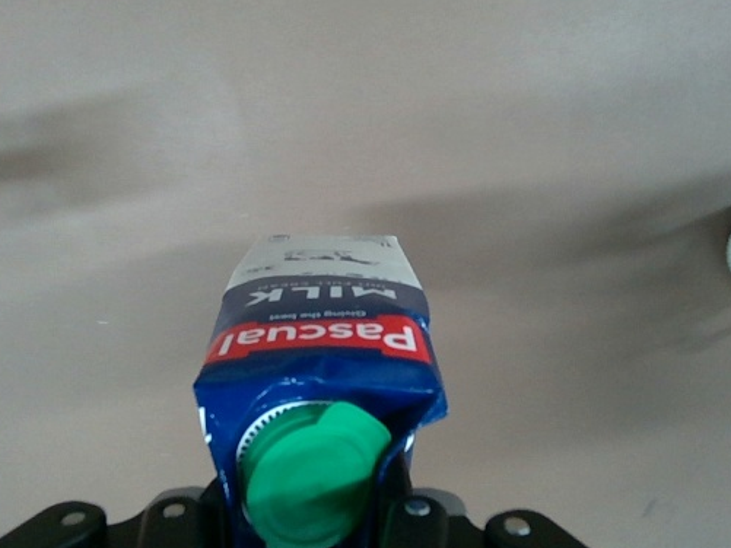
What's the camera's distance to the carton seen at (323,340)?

5.2 inches

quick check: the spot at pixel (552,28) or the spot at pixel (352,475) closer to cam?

The spot at pixel (352,475)

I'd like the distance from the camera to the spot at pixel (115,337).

18.0 inches

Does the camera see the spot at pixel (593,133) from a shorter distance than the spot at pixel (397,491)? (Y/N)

N

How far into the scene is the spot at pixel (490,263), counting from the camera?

17.7 inches

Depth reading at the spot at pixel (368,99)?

16.3 inches

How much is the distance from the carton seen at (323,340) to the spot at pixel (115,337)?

15.0 inches

